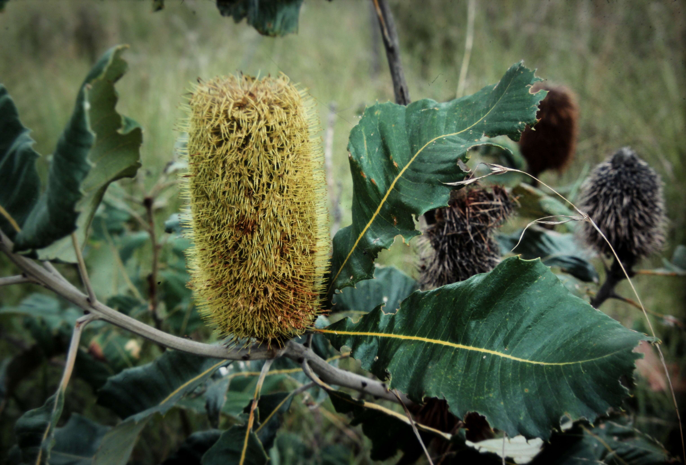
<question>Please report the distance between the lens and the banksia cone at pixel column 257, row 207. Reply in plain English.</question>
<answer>Depth: 25.1 cm.</answer>
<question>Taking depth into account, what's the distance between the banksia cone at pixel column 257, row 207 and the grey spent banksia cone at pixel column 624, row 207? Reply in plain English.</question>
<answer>Around 27.6 cm.</answer>
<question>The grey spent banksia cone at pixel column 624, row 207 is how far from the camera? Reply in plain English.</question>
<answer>37.3 cm from the camera.</answer>
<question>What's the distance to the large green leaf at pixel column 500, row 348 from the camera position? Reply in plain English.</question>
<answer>That's 23.7 cm.</answer>
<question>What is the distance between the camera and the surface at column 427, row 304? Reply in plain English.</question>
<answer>25.8 cm, roughly.</answer>
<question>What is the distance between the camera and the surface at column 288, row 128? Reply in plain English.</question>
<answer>Estimated at 24.8 cm.</answer>
